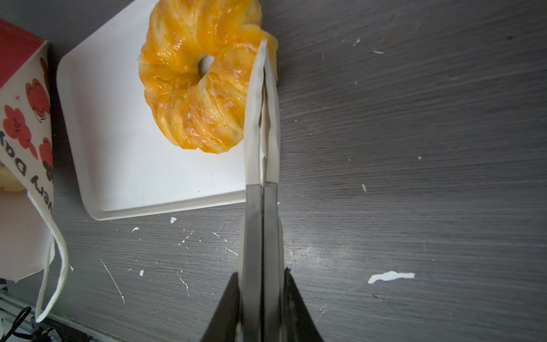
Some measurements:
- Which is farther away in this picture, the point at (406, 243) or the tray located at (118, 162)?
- The tray located at (118, 162) sits farther back.
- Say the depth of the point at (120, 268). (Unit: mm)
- That's 294 millimetres.
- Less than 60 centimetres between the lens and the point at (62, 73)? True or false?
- true
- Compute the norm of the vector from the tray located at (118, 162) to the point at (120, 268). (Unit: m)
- Looks like 0.154 metres.
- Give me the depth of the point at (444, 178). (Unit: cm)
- I'd say 13.8 centimetres.
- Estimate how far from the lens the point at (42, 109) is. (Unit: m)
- It's about 0.248 metres away.
